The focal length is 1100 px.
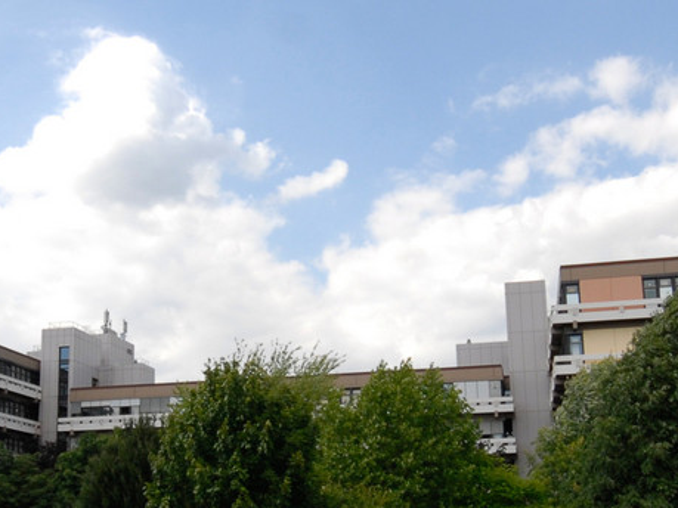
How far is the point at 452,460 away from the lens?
1621 inches

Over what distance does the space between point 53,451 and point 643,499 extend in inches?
1955

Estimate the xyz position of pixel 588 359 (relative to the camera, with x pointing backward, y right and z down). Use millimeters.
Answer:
(-59032, 13073, 5551)

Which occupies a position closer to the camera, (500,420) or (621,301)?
(621,301)

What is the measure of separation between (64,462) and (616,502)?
38371 mm

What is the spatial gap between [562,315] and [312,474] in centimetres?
3398

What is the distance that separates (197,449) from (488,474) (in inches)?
751

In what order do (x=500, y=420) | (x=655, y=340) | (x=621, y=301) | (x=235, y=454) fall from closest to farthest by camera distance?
(x=235, y=454) < (x=655, y=340) < (x=621, y=301) < (x=500, y=420)

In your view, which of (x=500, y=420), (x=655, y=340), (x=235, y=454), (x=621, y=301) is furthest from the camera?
(x=500, y=420)

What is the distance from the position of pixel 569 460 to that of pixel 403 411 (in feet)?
21.8

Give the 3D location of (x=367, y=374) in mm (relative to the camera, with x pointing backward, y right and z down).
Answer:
(-73660, 1831, 8001)

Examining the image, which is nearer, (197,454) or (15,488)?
(197,454)

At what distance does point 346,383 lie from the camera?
7382 cm

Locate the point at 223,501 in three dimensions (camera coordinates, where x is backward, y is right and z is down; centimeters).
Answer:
(-2690, -283, 606)

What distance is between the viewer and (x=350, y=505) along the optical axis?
33.8 m

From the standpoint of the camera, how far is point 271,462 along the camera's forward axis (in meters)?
27.3

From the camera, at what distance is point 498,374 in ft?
229

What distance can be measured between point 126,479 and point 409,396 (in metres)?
11.0

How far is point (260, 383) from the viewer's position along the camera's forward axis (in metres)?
28.9

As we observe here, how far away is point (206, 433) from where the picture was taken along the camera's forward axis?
2764 cm

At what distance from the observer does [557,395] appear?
65.7 m

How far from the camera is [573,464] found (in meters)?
38.8

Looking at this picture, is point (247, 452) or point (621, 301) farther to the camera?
point (621, 301)
